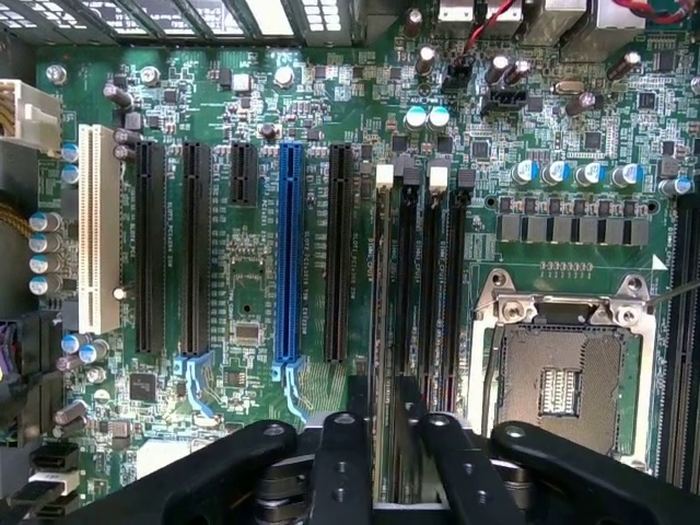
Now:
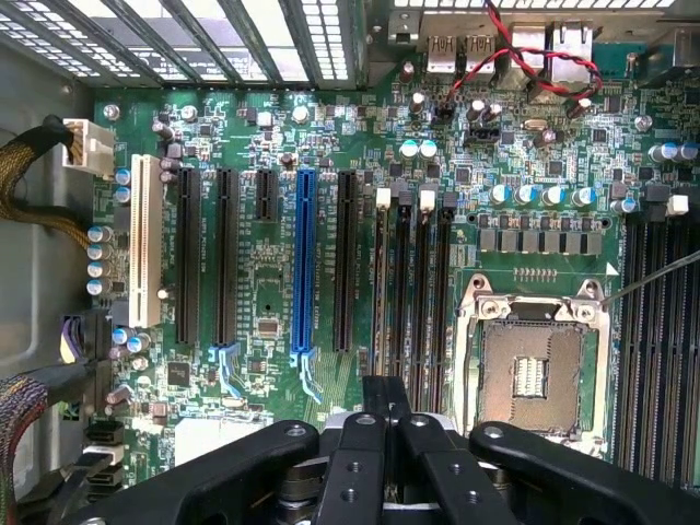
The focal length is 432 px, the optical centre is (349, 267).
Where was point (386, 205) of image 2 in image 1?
[388, 185]
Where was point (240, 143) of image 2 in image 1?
[212, 112]
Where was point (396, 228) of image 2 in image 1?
[400, 213]
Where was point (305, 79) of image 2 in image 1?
[290, 32]
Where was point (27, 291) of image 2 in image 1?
out of view
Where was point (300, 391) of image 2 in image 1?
[285, 408]
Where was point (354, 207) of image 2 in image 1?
[350, 188]
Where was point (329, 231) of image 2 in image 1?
[320, 217]
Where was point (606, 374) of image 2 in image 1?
[650, 388]
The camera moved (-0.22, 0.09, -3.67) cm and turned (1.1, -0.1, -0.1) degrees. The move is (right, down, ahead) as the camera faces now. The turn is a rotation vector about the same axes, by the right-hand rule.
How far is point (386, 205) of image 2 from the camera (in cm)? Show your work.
Match in image 1: (388, 185)
Lens distortion: small
Corrected for the turn = (388, 185) rotated by (-1.1, 0.1, 0.1) degrees = (389, 194)
Shift in y = 194 - 205 = -11 px
Pixels from centre = 194 - 267 = -73 px
Depth = (focal length * move down - pixels from centre * move ahead) / shift = (432 * 0.09 - (-73) * (-3.67)) / (-11) = (38.88 - 267.91) / (-11) = -229.03 / (-11) = 20.8 cm
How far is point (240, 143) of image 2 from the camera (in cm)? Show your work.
Match in image 1: (212, 112)
Lens distortion: small
Corrected for the turn = (212, 112) rotated by (-1.1, 0.1, 0.1) degrees = (214, 121)
Shift in x = 214 - 240 = -26 px
Pixels from centre = 214 - 349 = -135 px
Depth = (focal length * move right - pixels from centre * move ahead) / shift = (432 * (-0.22) - (-135) * (-3.67)) / (-26) = (-95.04 - 495.45) / (-26) = -590.49 / (-26) = 22.7 cm
